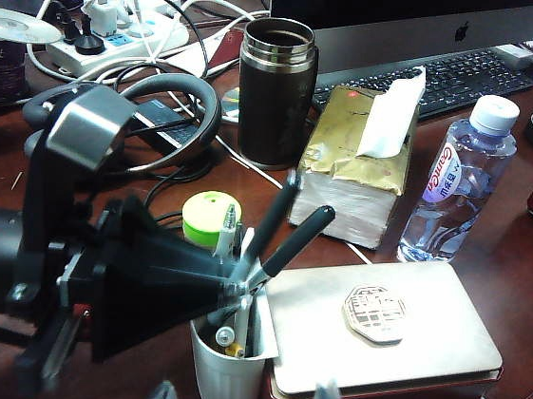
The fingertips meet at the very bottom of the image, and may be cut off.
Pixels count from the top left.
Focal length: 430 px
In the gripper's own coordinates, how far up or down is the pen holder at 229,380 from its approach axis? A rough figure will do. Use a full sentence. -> The up/down offset of the pen holder at 229,380 from the tool axis, in the gripper's frame, is 14 centimetres down.
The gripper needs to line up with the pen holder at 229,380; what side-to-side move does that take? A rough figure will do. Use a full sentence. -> The side offset from the fingertips to the pen holder at 229,380 works out to 3 centimetres to the left.
